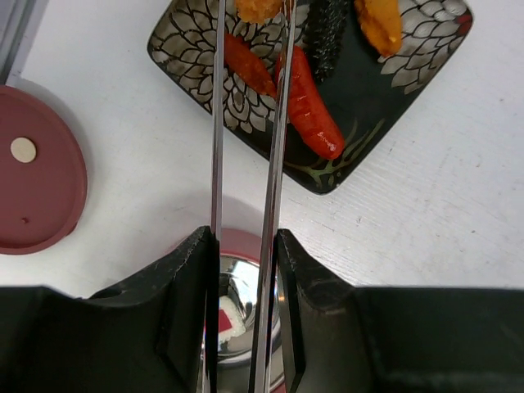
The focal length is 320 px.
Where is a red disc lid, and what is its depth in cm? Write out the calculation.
Pixel: (42, 165)
Edge pixels: (43, 104), (43, 249)
Size in pixels = 249 - 104 = 145 px
True size ≈ 12.4 cm
Distance = focal length · true size / size in pixels = 320 · 12.4 / 145 = 27.4 cm
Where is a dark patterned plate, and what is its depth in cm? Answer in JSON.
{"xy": [370, 90], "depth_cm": 26.8}
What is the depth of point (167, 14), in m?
0.241
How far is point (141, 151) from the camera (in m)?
0.283
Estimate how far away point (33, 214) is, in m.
0.284
